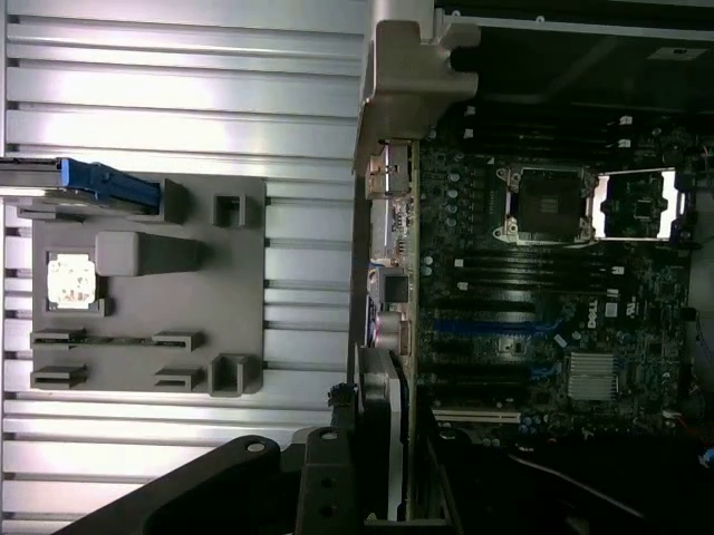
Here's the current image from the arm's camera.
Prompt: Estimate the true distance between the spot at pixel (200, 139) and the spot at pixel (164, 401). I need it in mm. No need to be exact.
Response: 256

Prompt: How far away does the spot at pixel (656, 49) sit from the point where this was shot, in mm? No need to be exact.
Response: 280

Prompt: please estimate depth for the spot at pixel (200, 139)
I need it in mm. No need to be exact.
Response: 417

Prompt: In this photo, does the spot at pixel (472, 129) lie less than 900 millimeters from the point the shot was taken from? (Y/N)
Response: Y

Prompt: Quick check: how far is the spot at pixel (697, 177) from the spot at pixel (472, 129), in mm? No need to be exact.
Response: 223

